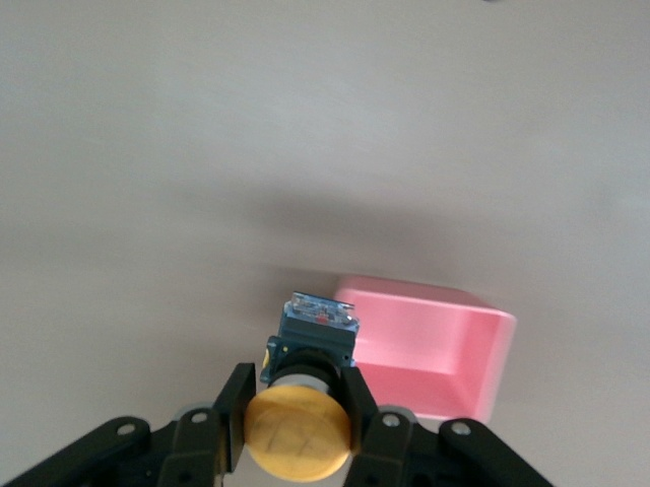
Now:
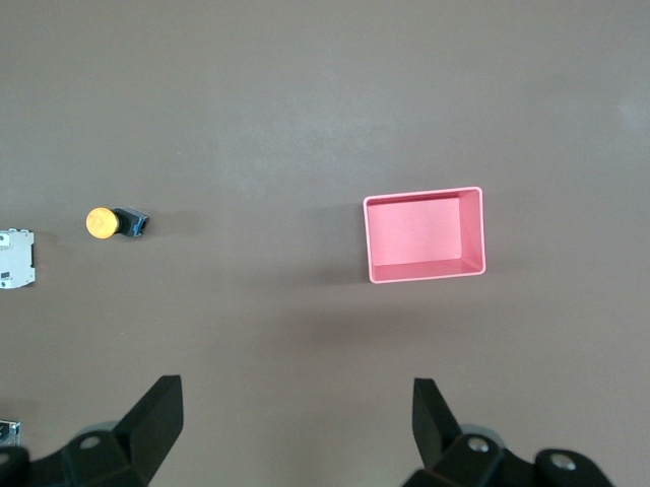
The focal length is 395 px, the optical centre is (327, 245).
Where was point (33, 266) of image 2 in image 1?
out of view
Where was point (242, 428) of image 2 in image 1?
out of view
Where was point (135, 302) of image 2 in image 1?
out of view
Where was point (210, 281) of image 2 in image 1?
[106, 329]
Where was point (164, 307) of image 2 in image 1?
[32, 348]
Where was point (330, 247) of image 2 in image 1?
hidden
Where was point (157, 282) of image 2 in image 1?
[28, 313]
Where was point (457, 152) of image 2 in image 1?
[484, 241]
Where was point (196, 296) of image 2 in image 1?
[82, 344]
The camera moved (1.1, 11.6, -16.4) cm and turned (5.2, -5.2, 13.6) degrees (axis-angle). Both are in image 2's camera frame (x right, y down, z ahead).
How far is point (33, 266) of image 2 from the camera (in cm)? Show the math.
Match in image 1: out of view, so can't triangulate
Estimated depth: about 57.6 cm
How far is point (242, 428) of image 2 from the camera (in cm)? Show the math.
Match in image 1: out of view, so can't triangulate
Estimated depth: about 59.6 cm
